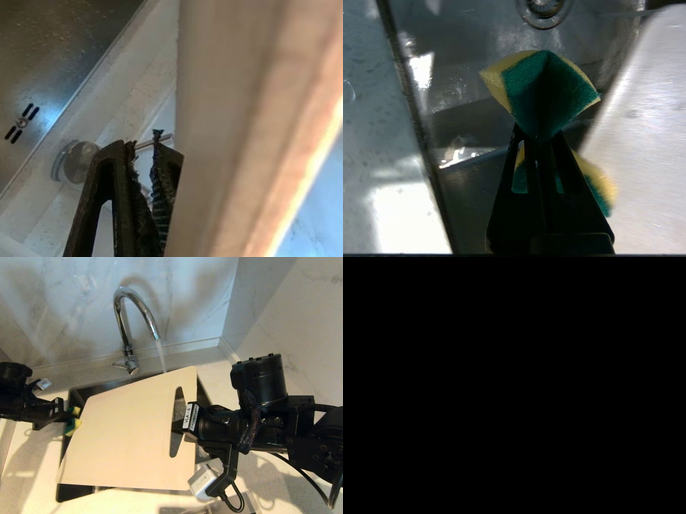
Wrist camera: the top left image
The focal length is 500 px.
point (70, 59) observed depth	0.58 metres
point (27, 242) camera depth	0.58 metres
point (52, 230) z-depth	0.58 metres
point (100, 23) depth value	0.60 metres
camera range to point (93, 37)	0.59 metres
point (96, 123) distance from lens	0.59 metres
sensor-to-point (45, 95) distance	0.56 metres
